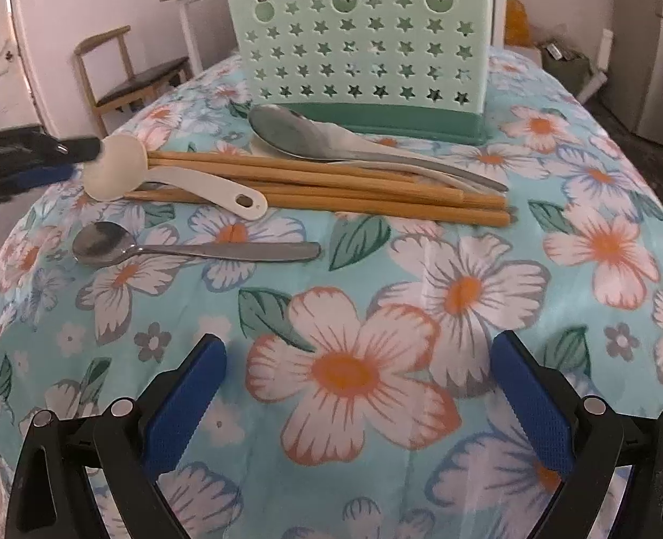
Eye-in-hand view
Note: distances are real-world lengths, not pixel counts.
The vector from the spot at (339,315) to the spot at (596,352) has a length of 4.0 inches.
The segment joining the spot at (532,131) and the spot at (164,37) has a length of 78.2 inches.
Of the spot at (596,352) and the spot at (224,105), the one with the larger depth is the spot at (224,105).
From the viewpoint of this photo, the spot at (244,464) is 3.4 inches away.
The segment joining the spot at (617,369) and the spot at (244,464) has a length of 5.3 inches.
